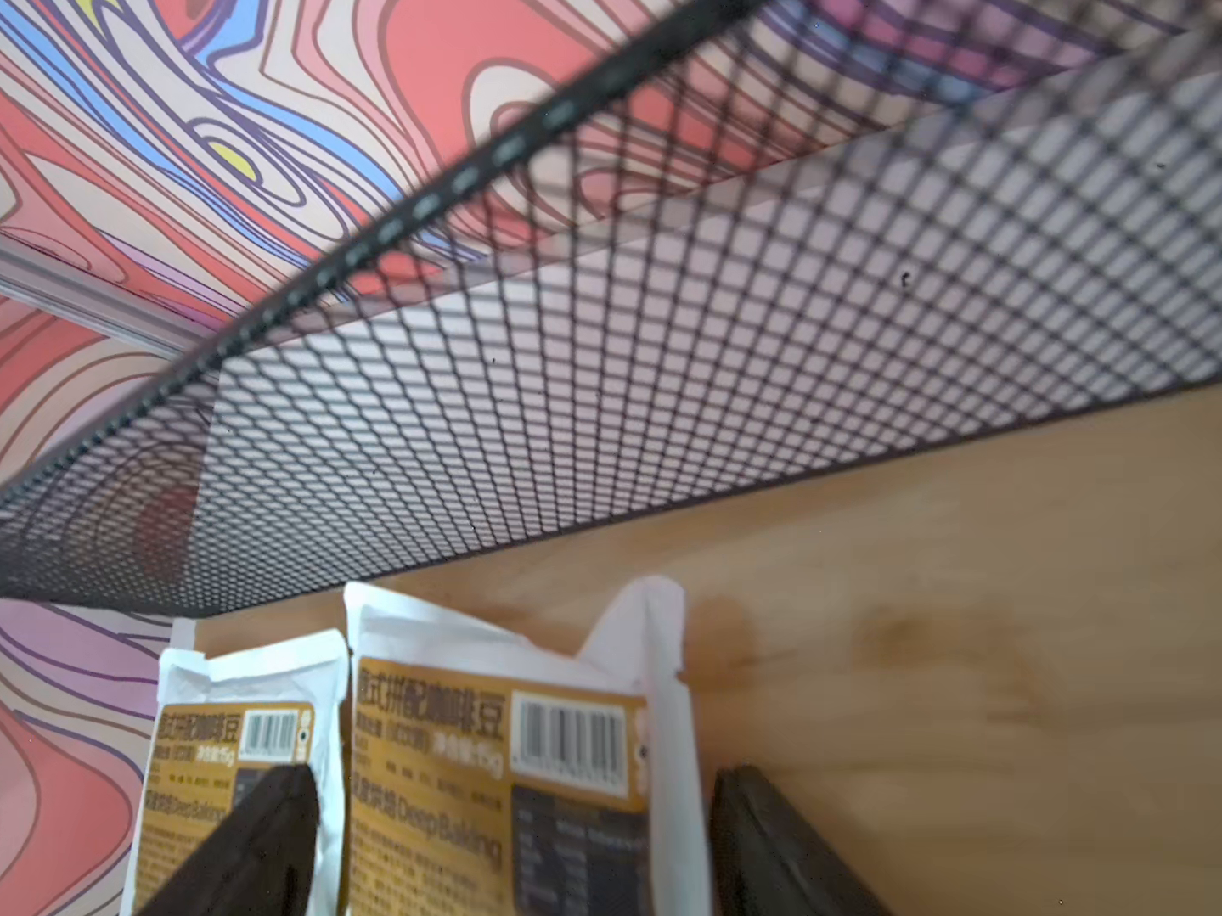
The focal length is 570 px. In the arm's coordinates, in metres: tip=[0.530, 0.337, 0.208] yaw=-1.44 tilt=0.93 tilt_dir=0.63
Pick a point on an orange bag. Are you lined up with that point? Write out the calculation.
Orange bag: at (513, 806)
Where the gripper would land, going straight down: (530, 801)
Error right in the image ~ -0.003 m
Error up in the image ~ -0.002 m
Image right, in the arm's axes = (cos(yaw), sin(yaw)) = (cos(-1.44), sin(-1.44)) = (0.130, -0.991)
Image up, in the arm's axes = (-sin(yaw), cos(yaw)) = (0.991, 0.130)
Move = error right * image right + error up * image up = -0.003 * (0.130, -0.991) + (-0.002) * (0.991, 0.130) = (-0.002, 0.003) m
New position = tip + move = (0.530, 0.337) + (-0.002, 0.003) = (0.528, 0.340) m
Length of the move = sqrt((-0.002)**2 + 0.003**2) = 0.004 m
Lined up (within 0.02 m)? 0.004 < 0.02, so yes
